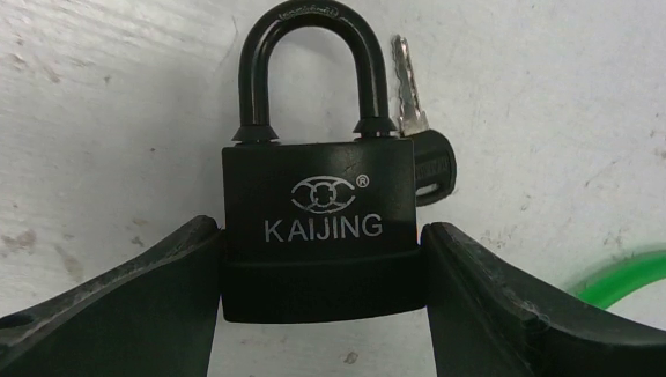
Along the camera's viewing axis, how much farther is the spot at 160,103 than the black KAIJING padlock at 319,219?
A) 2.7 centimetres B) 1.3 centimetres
A) 2.7 centimetres

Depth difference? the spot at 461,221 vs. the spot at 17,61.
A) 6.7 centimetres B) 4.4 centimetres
A) 6.7 centimetres

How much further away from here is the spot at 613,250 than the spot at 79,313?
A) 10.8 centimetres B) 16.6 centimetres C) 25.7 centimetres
B) 16.6 centimetres

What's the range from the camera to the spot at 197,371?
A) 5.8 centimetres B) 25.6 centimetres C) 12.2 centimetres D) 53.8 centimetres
C) 12.2 centimetres

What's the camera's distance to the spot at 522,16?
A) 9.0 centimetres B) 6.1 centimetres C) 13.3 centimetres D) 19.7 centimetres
D) 19.7 centimetres

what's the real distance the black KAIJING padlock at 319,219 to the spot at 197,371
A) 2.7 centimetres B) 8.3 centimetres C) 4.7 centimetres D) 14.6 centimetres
C) 4.7 centimetres

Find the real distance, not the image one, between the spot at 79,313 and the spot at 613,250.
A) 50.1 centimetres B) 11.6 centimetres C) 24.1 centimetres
C) 24.1 centimetres

